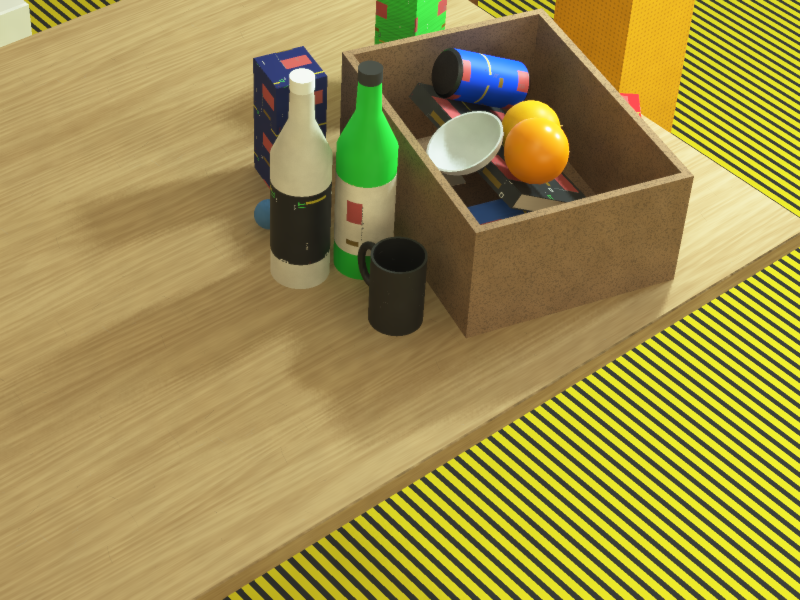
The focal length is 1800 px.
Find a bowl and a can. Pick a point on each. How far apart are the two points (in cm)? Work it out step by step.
Bowl: at (466, 143), depth ~ 230.7 cm
Can: at (480, 79), depth ~ 235.8 cm
Gap in the image plane ~ 9.1 cm
Depth gap = 235.8 - 230.7 = 5.1 cm
Total distance = sqrt(gap in the image plane**2 + depth gap**2) = sqrt(9.1**2 + 5.1**2) = 10.4 cm
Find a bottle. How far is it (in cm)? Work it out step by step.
Location: (300, 192)
Opposite edges: (270, 179), (331, 179)
Size in pixels = 331 - 270 = 61 px
Physical size ~ 7.4 cm
Depth = focal length * physical size / size in pixels = 1800 * 7.4 / 61 = 218.4 cm
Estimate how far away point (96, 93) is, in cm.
257.2
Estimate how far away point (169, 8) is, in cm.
274.3
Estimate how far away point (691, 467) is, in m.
3.33
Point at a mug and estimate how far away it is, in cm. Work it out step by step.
Location: (395, 284)
Opposite edges: (393, 237), (393, 335)
Size in pixels = 335 - 237 = 98 px
Physical size ~ 12.1 cm
Depth = focal length * physical size / size in pixels = 1800 * 12.1 / 98 = 222.2 cm
